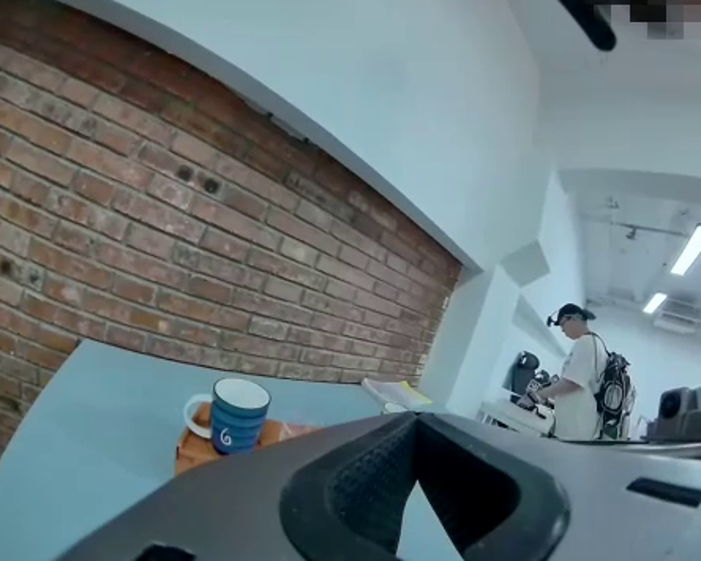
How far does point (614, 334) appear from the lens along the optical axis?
9.250ft

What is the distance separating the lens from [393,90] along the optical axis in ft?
1.947

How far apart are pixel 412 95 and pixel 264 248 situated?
62.6 centimetres

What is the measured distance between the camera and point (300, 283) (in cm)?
71.7

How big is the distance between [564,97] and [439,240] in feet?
4.700

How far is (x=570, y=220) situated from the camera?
6.228 feet

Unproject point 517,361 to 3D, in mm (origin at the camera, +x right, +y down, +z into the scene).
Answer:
(1615, 797, 1896)

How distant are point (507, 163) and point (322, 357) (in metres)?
1.215

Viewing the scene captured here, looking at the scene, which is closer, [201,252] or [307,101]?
[307,101]

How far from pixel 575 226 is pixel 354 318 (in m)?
3.074

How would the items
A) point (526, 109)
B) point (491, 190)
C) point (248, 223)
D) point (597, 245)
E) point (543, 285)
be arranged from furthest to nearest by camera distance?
point (597, 245) > point (543, 285) > point (526, 109) > point (491, 190) > point (248, 223)

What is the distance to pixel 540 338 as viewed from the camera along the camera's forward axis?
7.424 feet

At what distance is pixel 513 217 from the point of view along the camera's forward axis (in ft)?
3.163

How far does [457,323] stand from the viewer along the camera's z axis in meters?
1.034

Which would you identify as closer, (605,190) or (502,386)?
(605,190)

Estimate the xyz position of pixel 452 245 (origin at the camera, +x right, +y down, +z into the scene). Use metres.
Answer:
(0.402, -0.146, 0.898)

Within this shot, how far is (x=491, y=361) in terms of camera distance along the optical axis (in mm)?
1098

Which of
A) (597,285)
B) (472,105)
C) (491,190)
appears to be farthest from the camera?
(597,285)

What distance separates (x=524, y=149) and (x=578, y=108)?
1.644 ft

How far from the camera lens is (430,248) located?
3.198 ft

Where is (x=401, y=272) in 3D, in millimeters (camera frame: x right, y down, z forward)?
(197, -32, 915)

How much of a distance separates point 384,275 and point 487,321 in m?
0.571

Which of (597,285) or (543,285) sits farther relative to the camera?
(597,285)
